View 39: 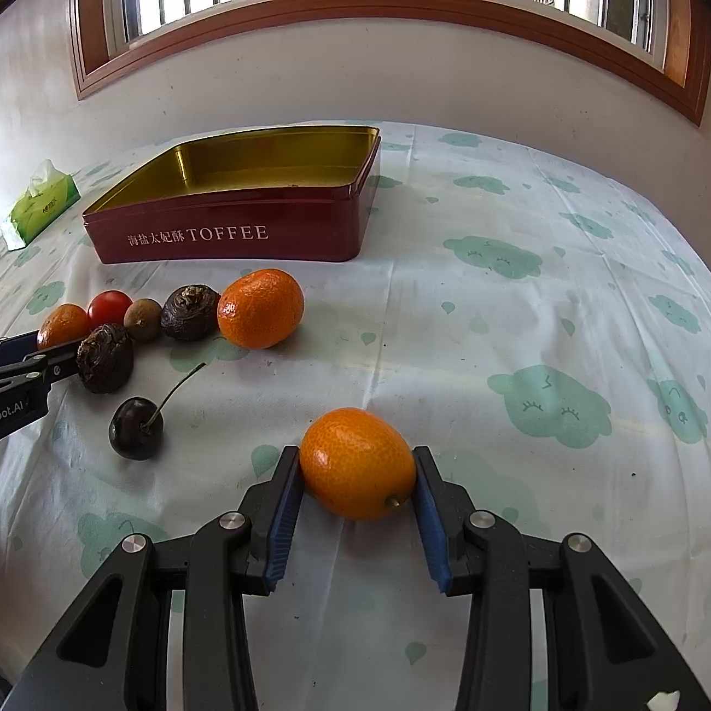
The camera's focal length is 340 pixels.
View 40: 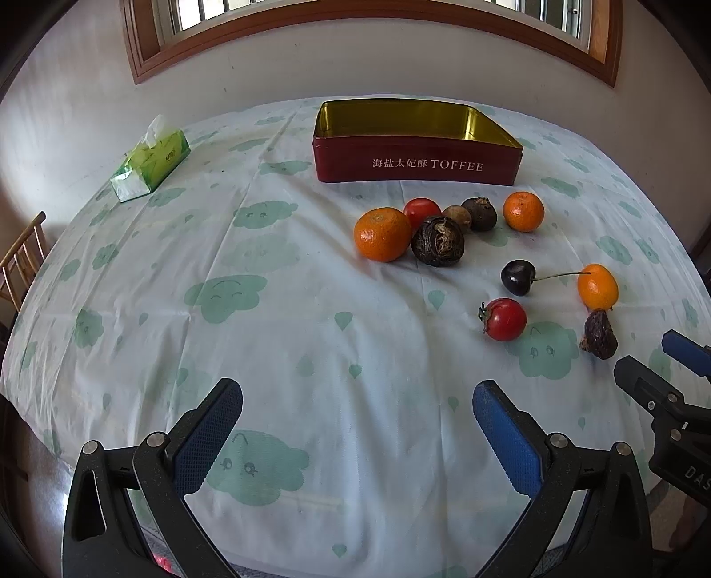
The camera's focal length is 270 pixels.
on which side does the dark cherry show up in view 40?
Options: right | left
right
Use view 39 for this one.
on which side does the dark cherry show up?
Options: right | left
left
